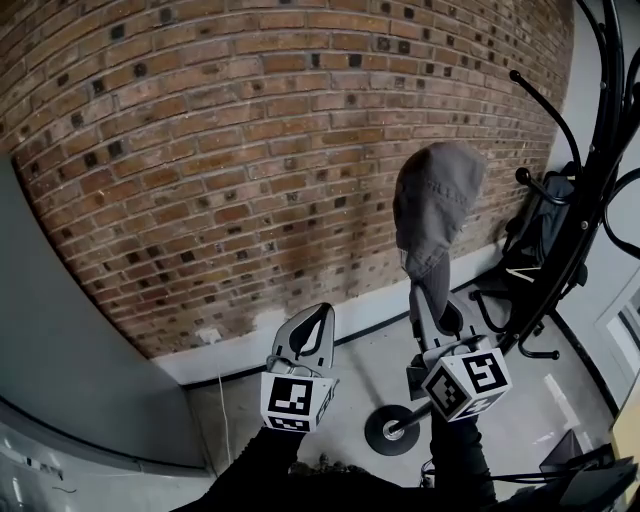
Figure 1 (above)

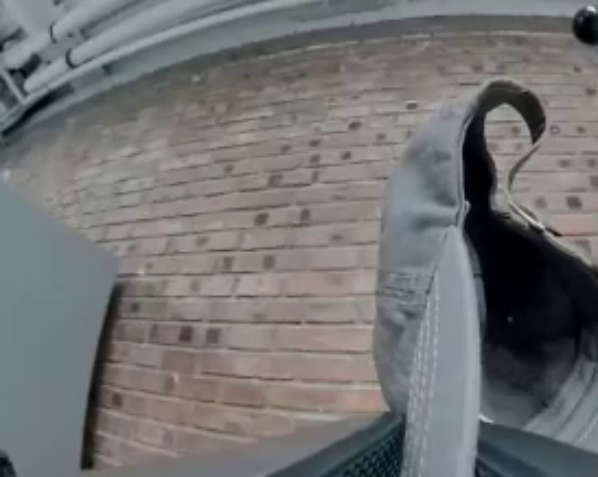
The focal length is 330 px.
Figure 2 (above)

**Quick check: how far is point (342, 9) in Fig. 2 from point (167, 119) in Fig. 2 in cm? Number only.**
80.9

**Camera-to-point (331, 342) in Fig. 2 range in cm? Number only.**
64.7

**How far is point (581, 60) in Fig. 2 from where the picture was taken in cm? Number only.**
74.5

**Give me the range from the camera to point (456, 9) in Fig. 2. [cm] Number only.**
105.5

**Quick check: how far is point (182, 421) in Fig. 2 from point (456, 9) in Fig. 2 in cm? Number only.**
159.8

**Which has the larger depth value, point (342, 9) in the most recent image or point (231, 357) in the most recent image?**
point (342, 9) in the most recent image

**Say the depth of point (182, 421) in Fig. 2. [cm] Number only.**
69.8

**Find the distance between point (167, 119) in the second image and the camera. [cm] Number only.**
128.1

